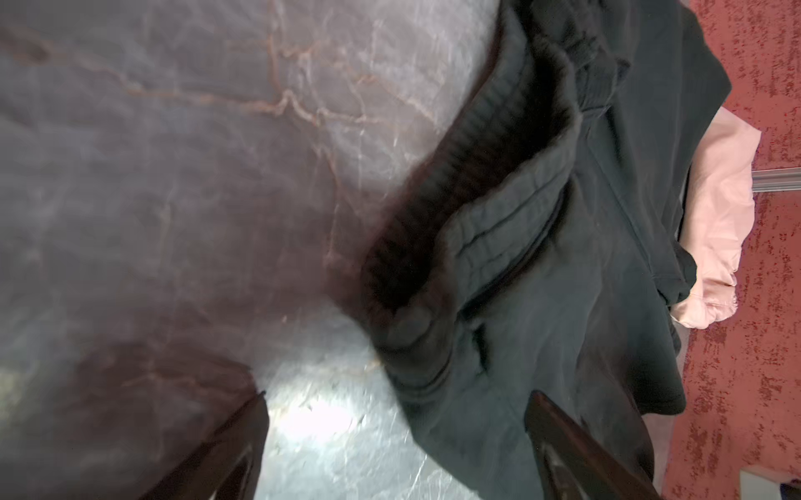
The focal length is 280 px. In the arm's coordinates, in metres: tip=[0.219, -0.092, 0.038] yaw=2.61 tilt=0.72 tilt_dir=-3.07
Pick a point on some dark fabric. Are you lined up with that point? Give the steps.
Dark fabric: at (527, 269)
Going straight down, the gripper lands at: (349, 370)
Offset right in the picture ≈ 0.080 m
Offset up in the picture ≈ 0.038 m
Picture right, in the arm's axes = (cos(yaw), sin(yaw)) = (cos(2.61), sin(2.61)) = (-0.862, 0.507)
Picture up, in the arm's axes = (-sin(yaw), cos(yaw)) = (-0.507, -0.862)
Move = offset right · picture right + offset up · picture up = 0.080 · (-0.862, 0.507) + 0.038 · (-0.507, -0.862) = (-0.088, 0.008) m
Target = tip + move = (0.219, -0.092) + (-0.088, 0.008) = (0.131, -0.084) m
Length of the move = √((-0.088)² + 0.008²) = 0.088 m
Lined up (within 0.02 m)? 0.088 ≥ 0.02, so no
